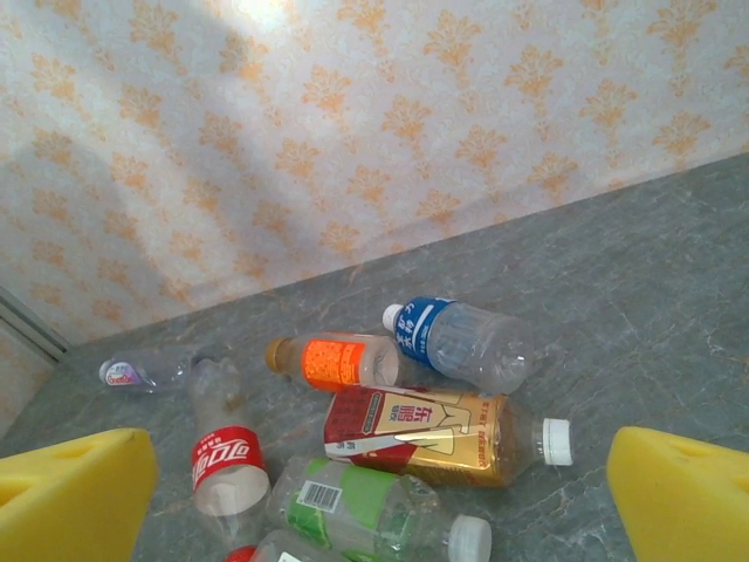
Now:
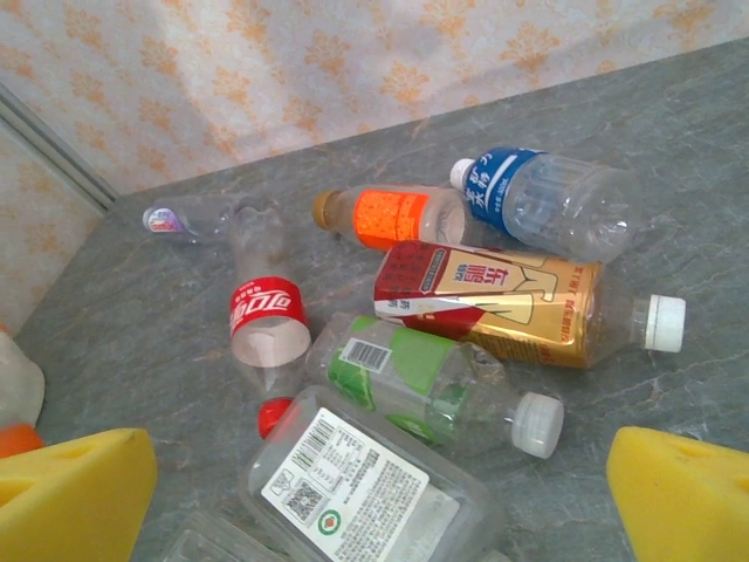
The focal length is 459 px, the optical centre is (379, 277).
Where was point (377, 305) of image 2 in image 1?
[327, 447]
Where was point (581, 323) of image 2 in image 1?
[492, 450]
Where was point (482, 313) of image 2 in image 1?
[415, 447]
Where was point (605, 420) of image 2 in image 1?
[527, 532]
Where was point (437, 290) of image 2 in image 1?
[376, 431]
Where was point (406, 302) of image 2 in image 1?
[352, 443]
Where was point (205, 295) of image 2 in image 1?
[163, 445]
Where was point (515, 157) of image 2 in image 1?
[432, 307]
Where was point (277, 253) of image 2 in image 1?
[234, 399]
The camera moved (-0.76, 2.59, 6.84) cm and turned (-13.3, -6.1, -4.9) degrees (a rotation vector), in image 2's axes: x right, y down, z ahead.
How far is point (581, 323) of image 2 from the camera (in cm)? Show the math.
Match in image 1: (492, 450)
Lens distortion: small
With the camera's turn undone = (492, 450) rotated by (13.3, 6.1, 4.9) degrees = (527, 350)
Parallax in x = 527 − 581 = -54 px
Pixels from centre = 527 − 379 = 148 px
Depth = (focal length × move right − pixels from centre × move ahead) ÷ parallax = (459 × (-0.76) − 148 × 6.84) ÷ (-54) = (-348.84 − 1012.32) ÷ (-54) = -1361.16 ÷ (-54) = 25.2 cm
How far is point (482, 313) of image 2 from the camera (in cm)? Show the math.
Match in image 1: (415, 447)
Lens distortion: small
With the camera's turn undone = (415, 447) rotated by (13.3, 6.1, 4.9) degrees = (452, 339)
Parallax in x = 452 − 482 = -30 px
Pixels from centre = 452 − 379 = 73 px
Depth = (focal length × move right − pixels from centre × move ahead) ÷ parallax = (459 × (-0.76) − 73 × 6.84) ÷ (-30) = (-348.84 − 499.32) ÷ (-30) = -848.16 ÷ (-30) = 28.3 cm
